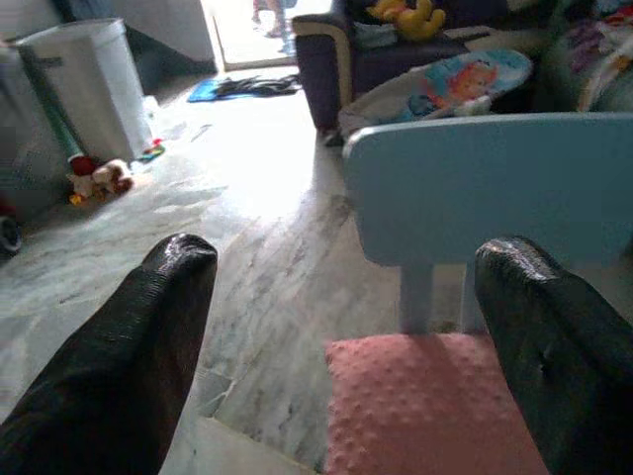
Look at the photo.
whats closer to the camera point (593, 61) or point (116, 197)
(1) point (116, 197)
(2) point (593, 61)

2

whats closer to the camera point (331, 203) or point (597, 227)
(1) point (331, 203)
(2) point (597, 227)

2

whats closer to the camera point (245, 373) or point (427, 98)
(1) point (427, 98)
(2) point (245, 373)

2

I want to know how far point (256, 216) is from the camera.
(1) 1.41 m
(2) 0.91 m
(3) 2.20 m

1

